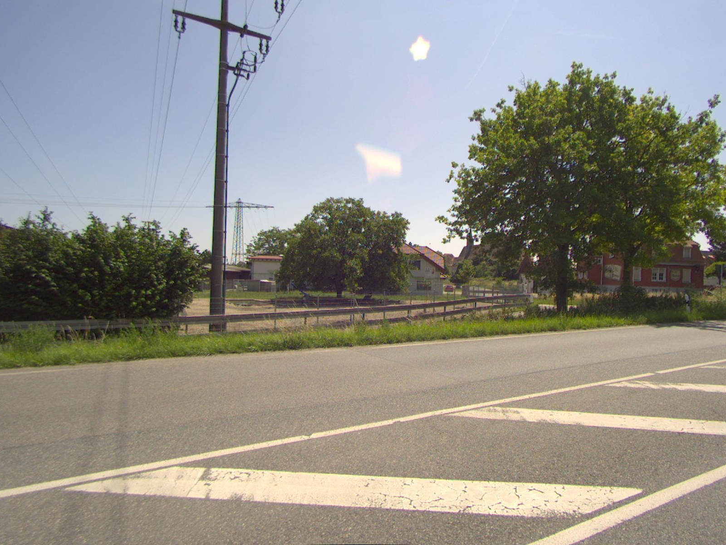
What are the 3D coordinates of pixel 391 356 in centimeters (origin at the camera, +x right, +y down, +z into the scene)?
(56, 156, 863)

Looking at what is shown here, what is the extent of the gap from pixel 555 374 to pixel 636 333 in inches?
292

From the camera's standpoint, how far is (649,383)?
6.61 metres

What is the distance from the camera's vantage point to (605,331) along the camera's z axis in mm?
13157

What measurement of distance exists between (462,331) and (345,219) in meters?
36.6

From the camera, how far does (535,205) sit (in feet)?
77.7

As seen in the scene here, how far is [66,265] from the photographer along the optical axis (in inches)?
589

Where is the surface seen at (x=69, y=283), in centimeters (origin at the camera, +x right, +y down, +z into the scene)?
(-966, 36, 1469)

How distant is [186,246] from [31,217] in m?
5.15

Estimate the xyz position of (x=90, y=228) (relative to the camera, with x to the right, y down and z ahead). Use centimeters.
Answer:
(-927, -143, 1522)

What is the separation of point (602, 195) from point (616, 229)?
8.76ft

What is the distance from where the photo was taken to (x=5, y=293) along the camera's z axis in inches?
563

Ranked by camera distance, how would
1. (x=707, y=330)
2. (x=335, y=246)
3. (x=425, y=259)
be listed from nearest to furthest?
(x=707, y=330)
(x=335, y=246)
(x=425, y=259)

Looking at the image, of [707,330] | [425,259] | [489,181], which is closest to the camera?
[707,330]

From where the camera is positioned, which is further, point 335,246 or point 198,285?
point 335,246

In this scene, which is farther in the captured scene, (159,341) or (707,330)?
(707,330)

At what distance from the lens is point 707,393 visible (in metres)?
6.19

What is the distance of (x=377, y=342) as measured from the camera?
34.0ft

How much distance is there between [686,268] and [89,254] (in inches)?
3267

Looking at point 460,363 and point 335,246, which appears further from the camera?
point 335,246

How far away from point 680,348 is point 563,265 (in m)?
12.0

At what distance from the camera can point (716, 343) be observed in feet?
36.3

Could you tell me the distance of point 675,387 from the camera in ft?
21.3
